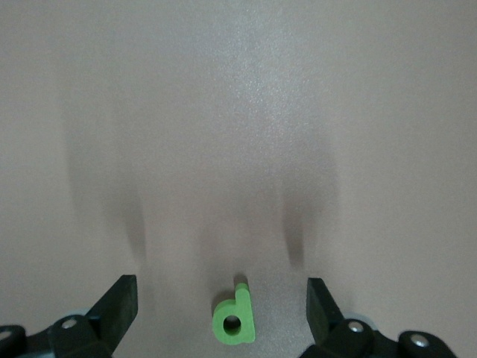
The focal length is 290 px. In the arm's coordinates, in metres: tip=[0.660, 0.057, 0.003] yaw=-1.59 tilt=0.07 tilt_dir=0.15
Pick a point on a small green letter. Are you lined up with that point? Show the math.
Small green letter: at (232, 331)
Spot straight below the gripper: (223, 285)
Gap right in the picture ≈ 0.005 m
Gap up in the picture ≈ -0.026 m
Picture right, in the arm's axes = (cos(yaw), sin(yaw)) = (cos(-1.59), sin(-1.59)) = (-0.019, -1.000)
Picture up, in the arm's axes = (-sin(yaw), cos(yaw)) = (1.000, -0.019)
Move = gap right · picture right + gap up · picture up = 0.005 · (-0.019, -1.000) + (-0.026) · (1.000, -0.019) = (-0.026, -0.005) m
Target = tip + move = (0.660, 0.057) + (-0.026, -0.005) = (0.634, 0.052) m
Distance to move = √((-0.026)² + (-0.005)²) = 0.026 m
Lined up (within 0.02 m)? 0.026 ≥ 0.02, so no
